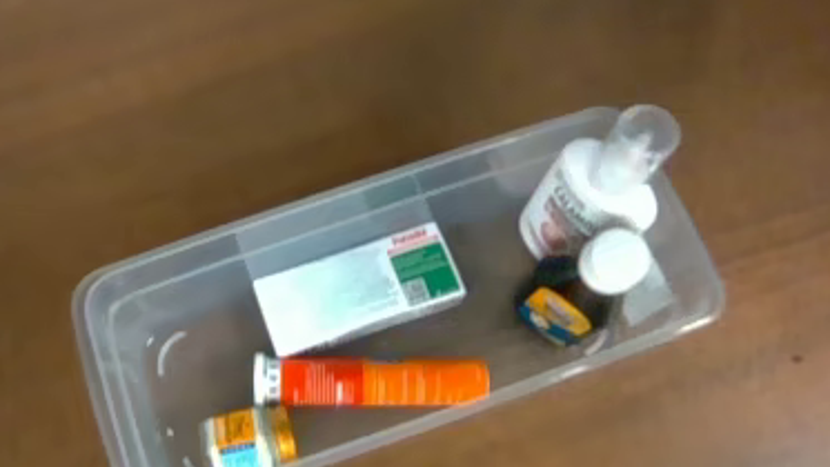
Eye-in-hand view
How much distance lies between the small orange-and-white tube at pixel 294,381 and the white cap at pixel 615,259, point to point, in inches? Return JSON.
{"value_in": 7.4}
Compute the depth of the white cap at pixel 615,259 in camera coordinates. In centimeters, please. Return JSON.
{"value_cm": 35.4}
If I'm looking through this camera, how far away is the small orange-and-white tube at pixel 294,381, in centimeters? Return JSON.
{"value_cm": 42.4}
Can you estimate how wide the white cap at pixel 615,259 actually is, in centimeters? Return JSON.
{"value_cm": 3.5}
